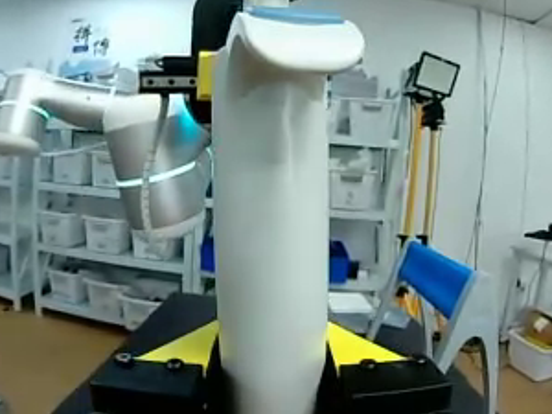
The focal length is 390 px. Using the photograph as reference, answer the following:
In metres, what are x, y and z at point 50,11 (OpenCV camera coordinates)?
(-2.031, -1.720, 2.731)

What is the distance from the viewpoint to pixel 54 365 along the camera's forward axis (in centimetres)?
178.2

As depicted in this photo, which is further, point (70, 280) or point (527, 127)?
point (527, 127)

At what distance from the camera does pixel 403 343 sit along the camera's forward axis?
834mm

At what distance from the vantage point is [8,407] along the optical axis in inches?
38.31

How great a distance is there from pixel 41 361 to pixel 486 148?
3.35 m

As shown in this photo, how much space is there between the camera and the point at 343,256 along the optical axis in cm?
232.7

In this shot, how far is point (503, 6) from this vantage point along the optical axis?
242.9cm

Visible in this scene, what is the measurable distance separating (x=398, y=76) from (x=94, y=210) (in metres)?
2.48

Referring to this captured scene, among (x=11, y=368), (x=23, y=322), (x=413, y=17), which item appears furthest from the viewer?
(x=413, y=17)

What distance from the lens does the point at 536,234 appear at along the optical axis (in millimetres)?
2154

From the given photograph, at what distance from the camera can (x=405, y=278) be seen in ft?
2.11

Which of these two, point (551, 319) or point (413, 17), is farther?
point (413, 17)

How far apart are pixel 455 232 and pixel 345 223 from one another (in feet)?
2.83

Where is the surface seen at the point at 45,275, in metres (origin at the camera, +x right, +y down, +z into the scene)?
(-1.748, 0.538, 2.548)

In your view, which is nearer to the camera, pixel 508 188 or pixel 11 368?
pixel 11 368

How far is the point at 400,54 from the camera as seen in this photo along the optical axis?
8.657 feet

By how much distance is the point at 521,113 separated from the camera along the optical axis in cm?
263.4

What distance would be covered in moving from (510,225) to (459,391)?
259.9 cm

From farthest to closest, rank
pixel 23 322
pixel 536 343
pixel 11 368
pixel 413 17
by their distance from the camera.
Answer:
pixel 413 17 → pixel 23 322 → pixel 536 343 → pixel 11 368

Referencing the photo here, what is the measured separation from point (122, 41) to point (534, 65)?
3436 millimetres

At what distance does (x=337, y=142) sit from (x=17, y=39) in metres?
3.03

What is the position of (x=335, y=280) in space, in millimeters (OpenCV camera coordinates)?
(337, 417, 2153)
